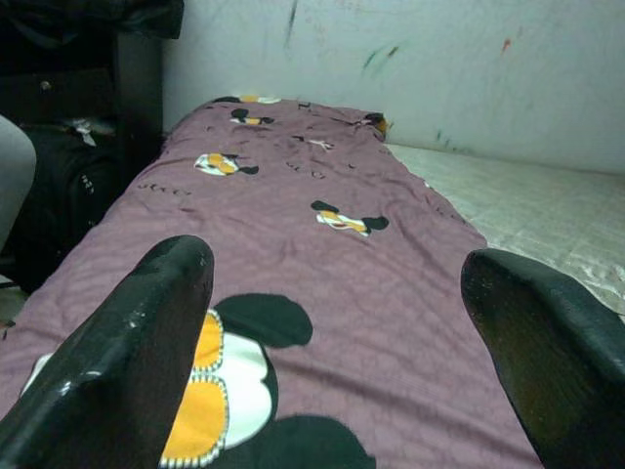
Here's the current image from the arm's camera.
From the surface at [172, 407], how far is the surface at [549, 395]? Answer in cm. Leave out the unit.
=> 6.8
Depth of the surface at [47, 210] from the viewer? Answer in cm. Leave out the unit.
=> 88.0
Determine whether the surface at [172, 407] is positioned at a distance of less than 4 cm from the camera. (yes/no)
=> no
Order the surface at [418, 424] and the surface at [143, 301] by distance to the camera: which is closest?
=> surface at [143, 301]
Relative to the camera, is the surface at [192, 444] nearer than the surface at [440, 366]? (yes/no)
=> yes
